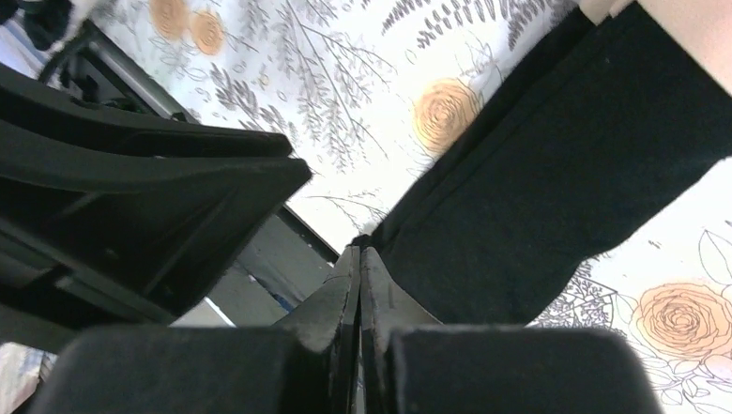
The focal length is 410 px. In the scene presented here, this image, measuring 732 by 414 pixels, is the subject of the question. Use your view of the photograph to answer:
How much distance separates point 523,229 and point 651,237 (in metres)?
0.06

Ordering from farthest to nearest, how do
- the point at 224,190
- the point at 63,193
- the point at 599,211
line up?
the point at 599,211, the point at 224,190, the point at 63,193

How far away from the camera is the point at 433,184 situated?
20.6 cm

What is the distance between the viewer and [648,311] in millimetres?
190

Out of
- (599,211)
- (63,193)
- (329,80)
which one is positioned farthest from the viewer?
(329,80)

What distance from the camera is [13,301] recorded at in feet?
0.35

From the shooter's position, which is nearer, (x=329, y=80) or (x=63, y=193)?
(x=63, y=193)

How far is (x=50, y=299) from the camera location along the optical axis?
117 mm

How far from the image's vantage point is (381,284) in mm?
105

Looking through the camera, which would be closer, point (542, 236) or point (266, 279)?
point (542, 236)

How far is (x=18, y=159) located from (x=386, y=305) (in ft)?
0.30

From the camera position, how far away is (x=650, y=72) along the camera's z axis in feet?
0.47

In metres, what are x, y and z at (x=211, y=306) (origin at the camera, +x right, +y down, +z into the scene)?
(-0.134, 0.086, 0.350)

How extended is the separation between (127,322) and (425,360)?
137mm

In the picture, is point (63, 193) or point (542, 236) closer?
point (63, 193)

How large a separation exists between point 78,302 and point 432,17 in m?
0.19

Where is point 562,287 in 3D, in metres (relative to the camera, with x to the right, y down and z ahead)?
(0.093, 0.038, 0.192)

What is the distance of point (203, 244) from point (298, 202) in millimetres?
122

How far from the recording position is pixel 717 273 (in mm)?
174

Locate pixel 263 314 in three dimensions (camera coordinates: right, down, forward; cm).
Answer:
(-8.1, 8.5, 31.9)

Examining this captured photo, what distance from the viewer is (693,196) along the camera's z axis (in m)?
0.17

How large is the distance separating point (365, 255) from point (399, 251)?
0.09 metres

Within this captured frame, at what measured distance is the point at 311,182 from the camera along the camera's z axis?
265 millimetres
